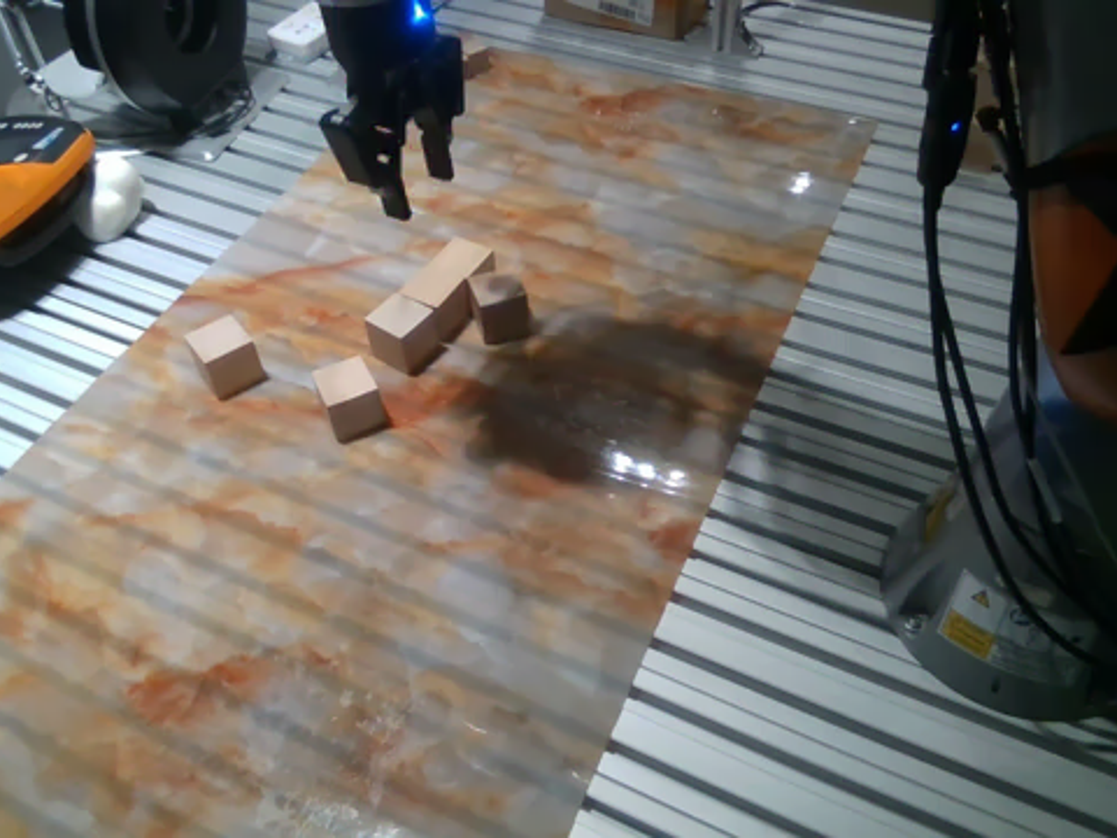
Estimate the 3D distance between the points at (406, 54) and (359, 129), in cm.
5.9
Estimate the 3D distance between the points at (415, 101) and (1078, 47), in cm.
46.0
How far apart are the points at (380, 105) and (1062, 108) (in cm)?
44.8
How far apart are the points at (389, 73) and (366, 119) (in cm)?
4.3
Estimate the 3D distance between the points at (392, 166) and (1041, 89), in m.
0.448
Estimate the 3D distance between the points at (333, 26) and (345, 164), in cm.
9.4
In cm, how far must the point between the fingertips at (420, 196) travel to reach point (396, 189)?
4.3
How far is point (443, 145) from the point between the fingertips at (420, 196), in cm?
4.4
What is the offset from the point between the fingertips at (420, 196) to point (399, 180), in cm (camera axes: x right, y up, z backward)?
-0.9, 0.3, 4.6
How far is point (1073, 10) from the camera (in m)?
0.470
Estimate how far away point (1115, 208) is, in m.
0.482
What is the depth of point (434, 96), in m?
0.789
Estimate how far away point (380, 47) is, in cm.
71.4
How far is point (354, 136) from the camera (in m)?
0.735
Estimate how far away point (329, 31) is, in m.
0.724
